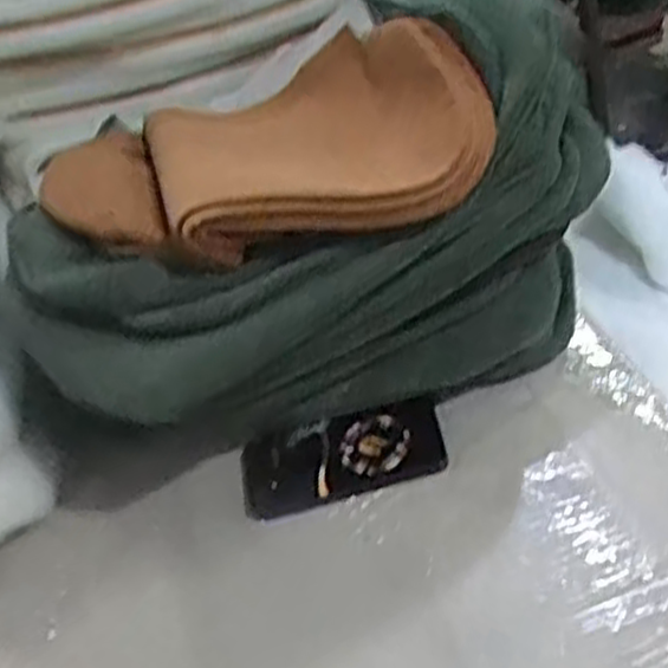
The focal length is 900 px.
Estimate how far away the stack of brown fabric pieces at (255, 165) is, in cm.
72.0
